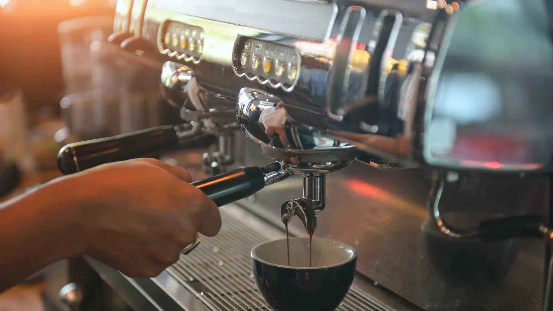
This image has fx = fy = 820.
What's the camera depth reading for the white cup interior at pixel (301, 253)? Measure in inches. 27.4 in
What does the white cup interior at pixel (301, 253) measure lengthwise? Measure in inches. 3.4 in
